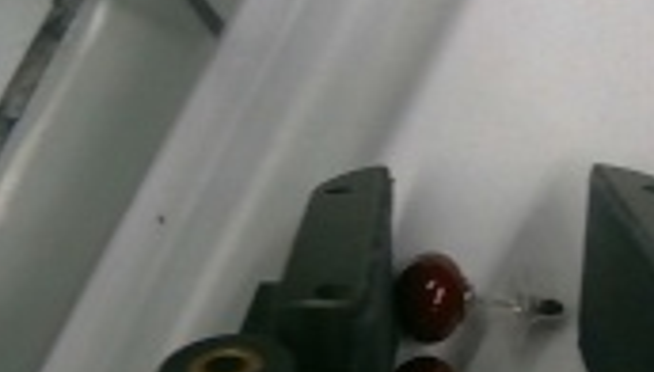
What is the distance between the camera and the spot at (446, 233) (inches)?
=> About 4.4 in
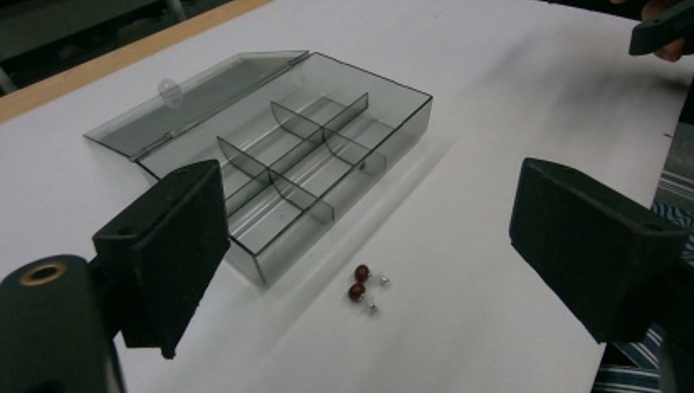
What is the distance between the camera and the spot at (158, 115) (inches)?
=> About 13.8 in
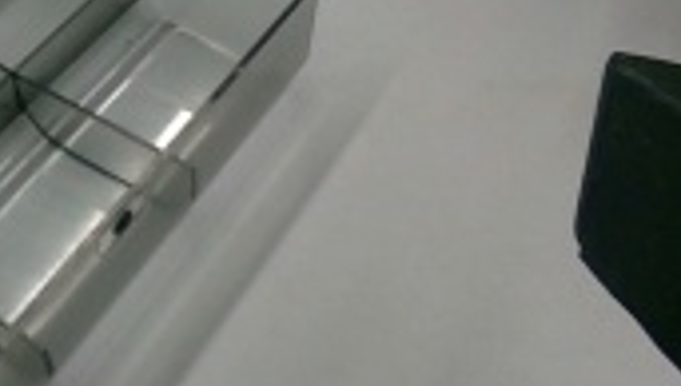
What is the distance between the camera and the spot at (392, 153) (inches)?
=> About 10.2 in
